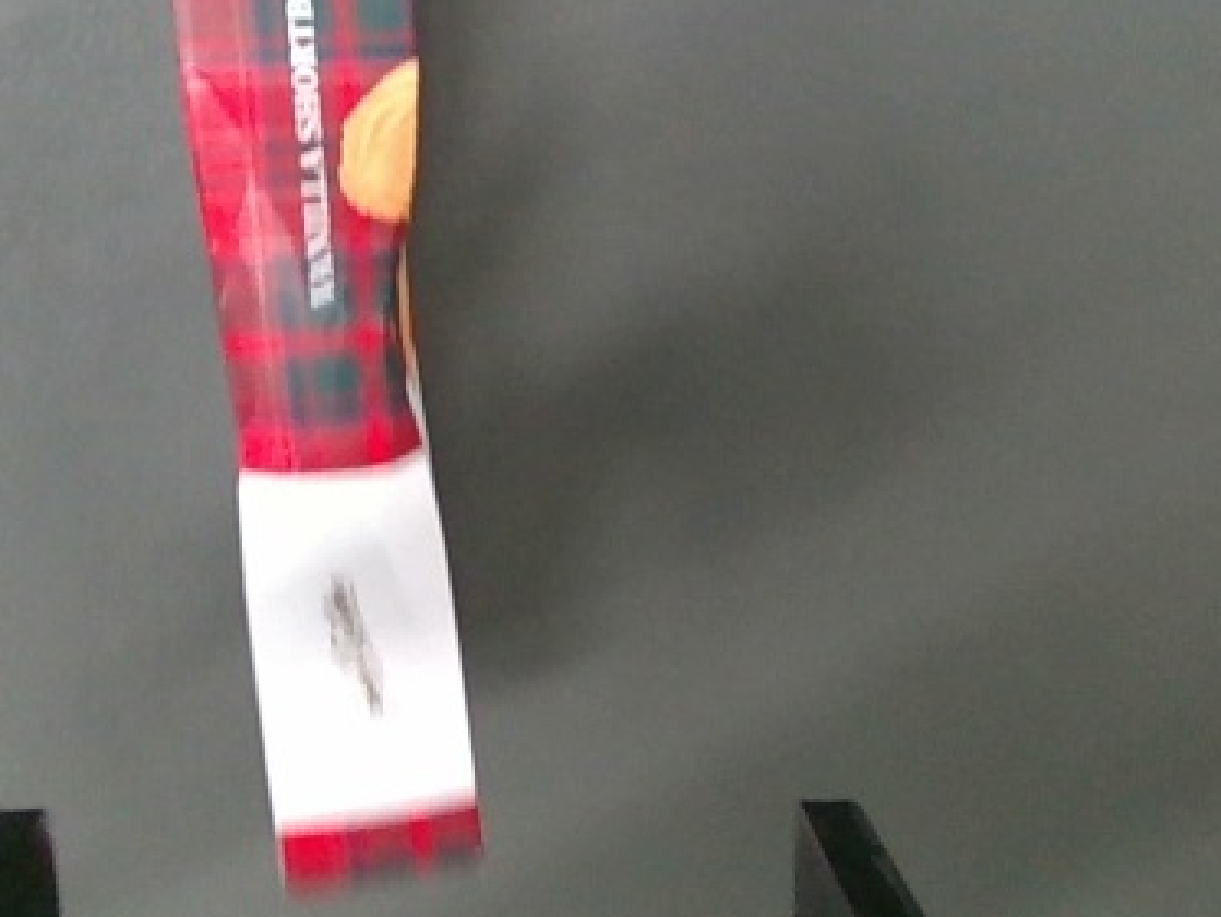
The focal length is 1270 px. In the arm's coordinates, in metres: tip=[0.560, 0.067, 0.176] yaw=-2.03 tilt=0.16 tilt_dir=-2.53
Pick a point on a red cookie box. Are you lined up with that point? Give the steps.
Red cookie box: pixel (322, 299)
Where the gripper would land: (381, 581)
Gap right in the picture ~ -0.008 m
Gap up in the picture ~ 0.054 m
Picture right, in the arm's axes = (cos(yaw), sin(yaw)) = (cos(-2.03), sin(-2.03)) = (-0.443, -0.896)
Picture up, in the arm's axes = (-sin(yaw), cos(yaw)) = (0.896, -0.443)
Move = gap right * picture right + gap up * picture up = -0.008 * (-0.443, -0.896) + 0.054 * (0.896, -0.443) = (0.052, -0.017) m
Goal = tip + move = (0.560, 0.067) + (0.052, -0.017) = (0.612, 0.050) m
Length of the move = sqrt(0.052**2 + (-0.017)**2) = 0.055 m
Lined up (within 0.02 m)? 0.055 >= 0.02, so no
